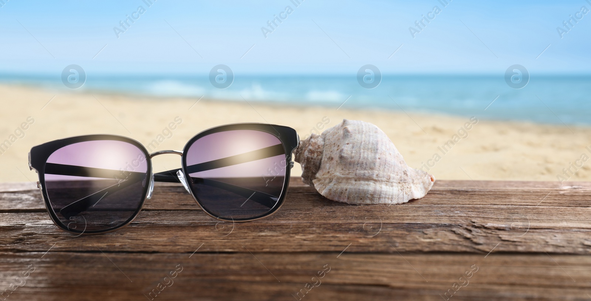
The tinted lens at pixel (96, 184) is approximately 5.5 cm in width.
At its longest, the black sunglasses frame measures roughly 13.4 cm.
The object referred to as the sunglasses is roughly 13.8 cm long.
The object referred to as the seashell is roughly 7.8 cm long.
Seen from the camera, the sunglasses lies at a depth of 22.4 cm.
